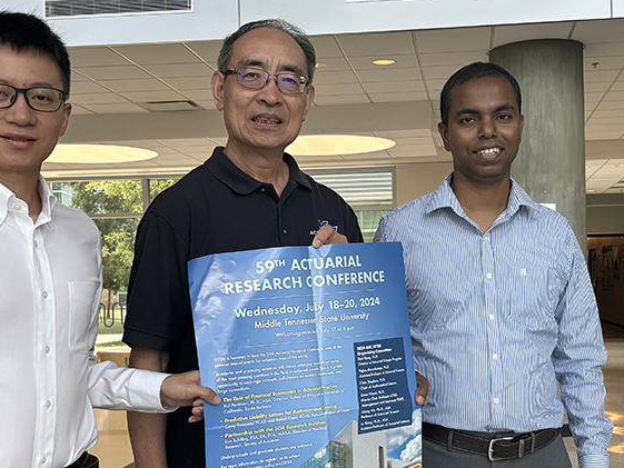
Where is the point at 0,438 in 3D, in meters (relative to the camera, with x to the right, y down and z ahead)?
(-0.54, 0.36, 1.58)

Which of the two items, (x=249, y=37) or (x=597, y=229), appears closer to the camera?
(x=249, y=37)

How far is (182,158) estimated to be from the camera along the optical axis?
14.6m

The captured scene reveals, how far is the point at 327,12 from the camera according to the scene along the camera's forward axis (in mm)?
7151

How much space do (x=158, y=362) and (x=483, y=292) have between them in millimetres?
700

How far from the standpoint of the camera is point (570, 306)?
1.99 metres

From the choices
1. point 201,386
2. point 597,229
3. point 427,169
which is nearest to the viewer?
point 201,386

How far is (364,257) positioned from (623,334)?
22.3 m

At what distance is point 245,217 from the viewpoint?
176 centimetres

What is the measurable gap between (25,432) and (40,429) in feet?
0.09

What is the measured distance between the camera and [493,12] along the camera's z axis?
274 inches

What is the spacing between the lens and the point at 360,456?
1591 millimetres

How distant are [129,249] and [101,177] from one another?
4.70 ft

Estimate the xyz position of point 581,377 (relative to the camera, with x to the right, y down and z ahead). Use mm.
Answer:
(604, 322, 1989)

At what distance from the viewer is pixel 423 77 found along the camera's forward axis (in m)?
8.87

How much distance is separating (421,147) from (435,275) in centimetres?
1126

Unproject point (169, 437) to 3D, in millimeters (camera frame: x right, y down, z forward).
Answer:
(-275, 395, 1733)

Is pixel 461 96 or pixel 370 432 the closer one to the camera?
pixel 370 432

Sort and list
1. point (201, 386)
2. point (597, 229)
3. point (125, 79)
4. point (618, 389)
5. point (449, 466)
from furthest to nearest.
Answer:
point (597, 229), point (618, 389), point (125, 79), point (449, 466), point (201, 386)

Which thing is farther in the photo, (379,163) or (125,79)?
(379,163)

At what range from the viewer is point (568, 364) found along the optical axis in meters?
2.01

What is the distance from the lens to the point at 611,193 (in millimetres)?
21897

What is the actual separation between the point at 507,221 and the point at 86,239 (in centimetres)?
89
